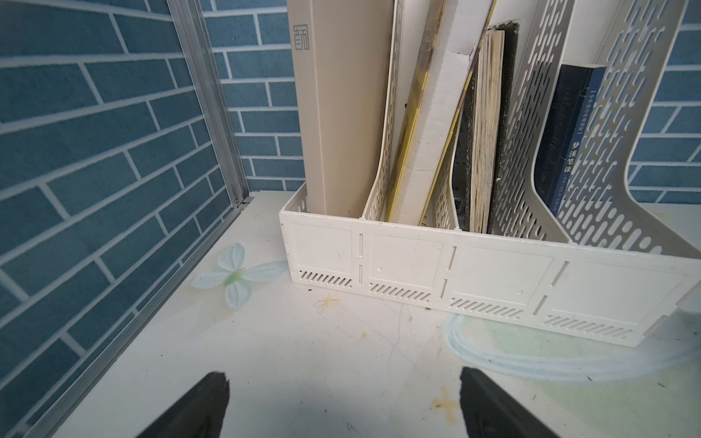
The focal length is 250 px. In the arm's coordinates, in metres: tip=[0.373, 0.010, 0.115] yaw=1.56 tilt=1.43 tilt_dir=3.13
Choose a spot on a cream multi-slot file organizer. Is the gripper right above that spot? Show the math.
Cream multi-slot file organizer: pixel (417, 261)
Going straight down, the gripper lands: below the picture
Error right in the picture ≈ 0.068 m
Error up in the picture ≈ 0.124 m
Picture right, in the arm's axes = (cos(yaw), sin(yaw)) = (cos(1.56), sin(1.56)) = (0.011, 1.000)
Picture up, in the arm's axes = (-sin(yaw), cos(yaw)) = (-1.000, 0.011)
Move = error right × picture right + error up × picture up = 0.068 × (0.011, 1.000) + 0.124 × (-1.000, 0.011) = (-0.123, 0.069) m
Target = tip + move = (0.373, 0.010) + (-0.123, 0.069) = (0.250, 0.079) m
Distance to move = √((-0.123)² + 0.069²) = 0.141 m
Lined up (within 0.02 m)? 0.141 ≥ 0.02, so no
